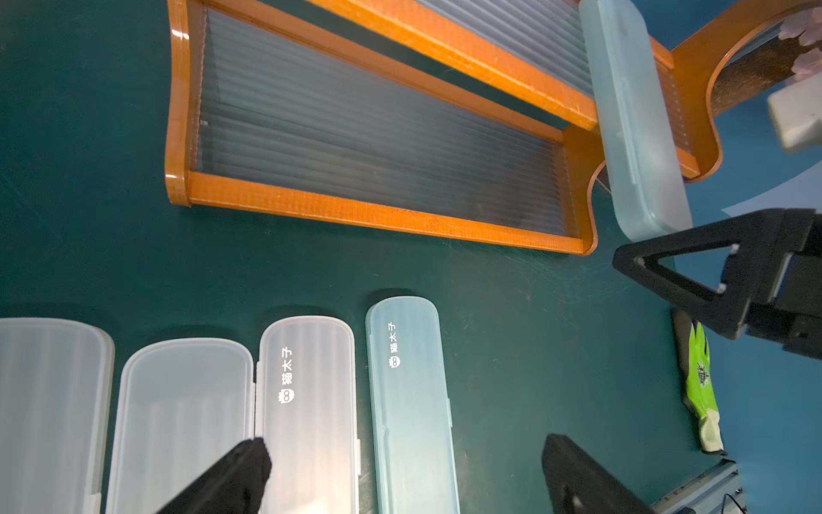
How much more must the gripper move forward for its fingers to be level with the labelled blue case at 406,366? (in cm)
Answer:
13.7
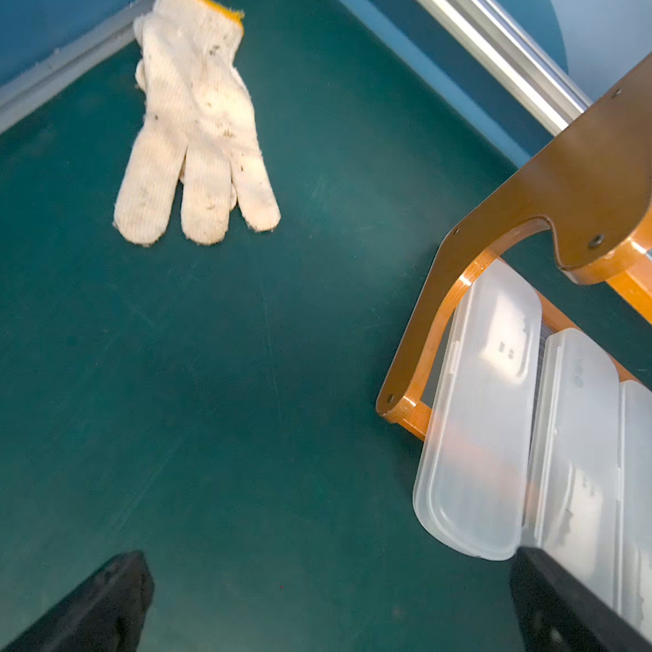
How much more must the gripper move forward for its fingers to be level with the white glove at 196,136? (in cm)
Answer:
22.6
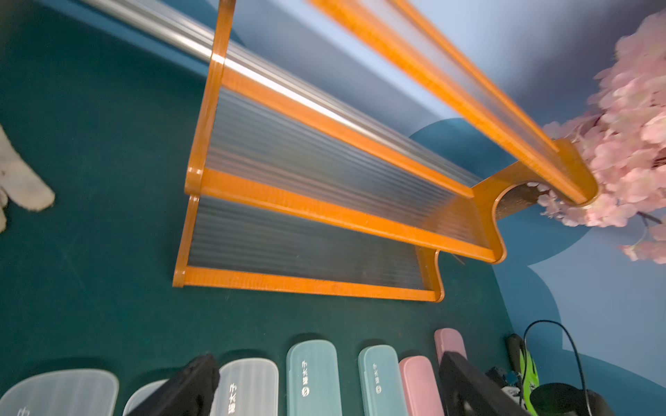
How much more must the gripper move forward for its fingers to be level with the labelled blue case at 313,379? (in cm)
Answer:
12.9
